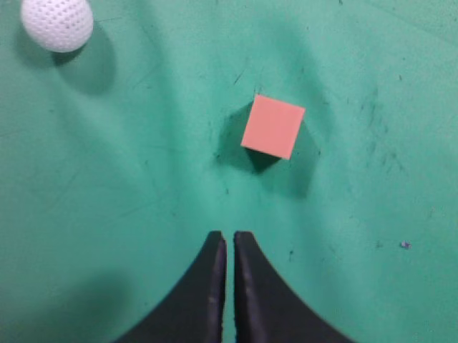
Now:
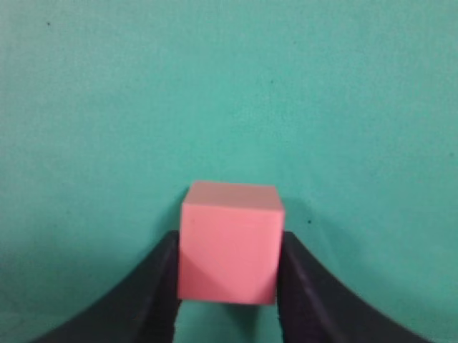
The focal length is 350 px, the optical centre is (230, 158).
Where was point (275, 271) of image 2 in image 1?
moved
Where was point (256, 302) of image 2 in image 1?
moved
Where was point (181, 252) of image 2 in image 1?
moved
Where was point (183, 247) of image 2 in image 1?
moved
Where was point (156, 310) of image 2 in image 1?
on the gripper
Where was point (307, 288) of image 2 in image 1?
on the gripper
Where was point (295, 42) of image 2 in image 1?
out of view
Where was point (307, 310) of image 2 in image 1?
on the gripper
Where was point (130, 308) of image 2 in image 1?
on the gripper
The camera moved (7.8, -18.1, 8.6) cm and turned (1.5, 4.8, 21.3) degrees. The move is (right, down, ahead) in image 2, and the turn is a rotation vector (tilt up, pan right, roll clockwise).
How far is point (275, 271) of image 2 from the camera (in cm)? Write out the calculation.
Match in image 1: it moved, so can't triangulate
Depth ≈ 10.9 cm
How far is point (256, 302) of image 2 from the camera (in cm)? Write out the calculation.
Match in image 1: it moved, so can't triangulate
Depth ≈ 11.0 cm
